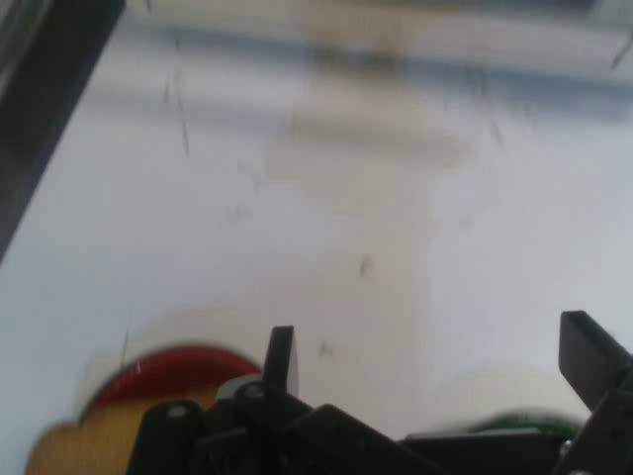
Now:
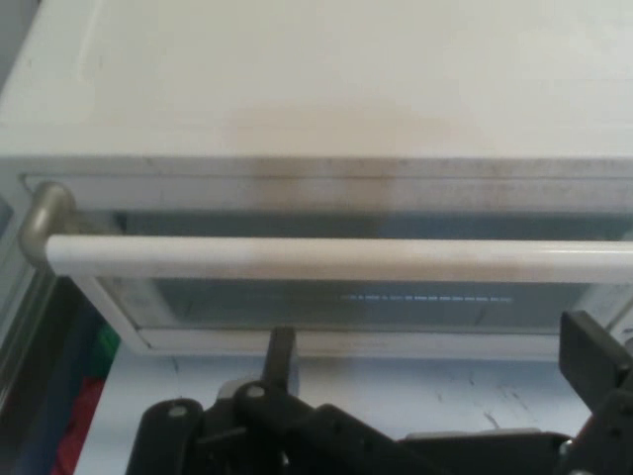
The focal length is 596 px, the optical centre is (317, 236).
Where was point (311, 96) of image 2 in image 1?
out of view
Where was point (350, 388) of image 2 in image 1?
[355, 85]
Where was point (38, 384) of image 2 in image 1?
[43, 74]
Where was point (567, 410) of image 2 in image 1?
[579, 130]
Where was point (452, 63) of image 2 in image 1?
out of view
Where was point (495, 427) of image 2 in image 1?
[498, 137]
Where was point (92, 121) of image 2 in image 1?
out of view
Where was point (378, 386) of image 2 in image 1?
[384, 87]
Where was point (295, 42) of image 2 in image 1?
out of view
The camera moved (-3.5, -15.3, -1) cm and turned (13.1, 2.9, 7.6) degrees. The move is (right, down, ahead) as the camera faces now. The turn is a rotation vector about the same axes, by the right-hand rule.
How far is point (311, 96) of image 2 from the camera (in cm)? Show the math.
Match in image 1: out of view, so can't triangulate
Estimated depth ≈ 33.9 cm
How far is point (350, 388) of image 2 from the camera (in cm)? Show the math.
Match in image 1: (355, 85)
Lens distortion: small
Corrected for the turn = (355, 85) rotated by (-13.1, -2.9, -7.6) degrees = (313, 223)
Disparity in y = 223 − 388 = -165 px
Pixels from centre = 223 − 236 = -13 px
Depth = (focal length × move down − pixels from centre × move ahead) ÷ disparity = (596 × (-15.3) − (-13) × (-1)) ÷ (-165) = (-9118.8 − 13) ÷ (-165) = -9131.8 ÷ (-165) = 55.3 cm
